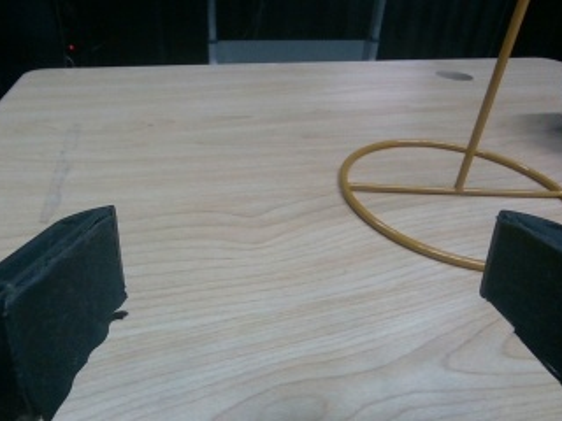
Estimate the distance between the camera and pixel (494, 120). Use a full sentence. In camera coordinates, pixel (494, 120) has a depth of 39.7 cm.
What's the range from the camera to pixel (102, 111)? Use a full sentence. By my estimate, pixel (102, 111) is 35.9 cm from the camera.
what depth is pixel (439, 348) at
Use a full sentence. Pixel (439, 348) appears at a camera distance of 16.2 cm.
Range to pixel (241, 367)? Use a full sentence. The distance from the camera to pixel (241, 367) comes out to 14.9 cm.
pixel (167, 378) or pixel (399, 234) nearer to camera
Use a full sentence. Between pixel (167, 378) and pixel (399, 234), the one closer to the camera is pixel (167, 378).
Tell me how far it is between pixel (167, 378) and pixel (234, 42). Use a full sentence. Taking depth into account, pixel (167, 378) and pixel (234, 42) are 172.1 cm apart.
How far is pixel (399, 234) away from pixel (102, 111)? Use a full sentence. In the real scene, pixel (399, 234) and pixel (102, 111) are separated by 29.7 cm, point to point.
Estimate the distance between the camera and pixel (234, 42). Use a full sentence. Looking through the camera, pixel (234, 42) is about 165.9 cm away.
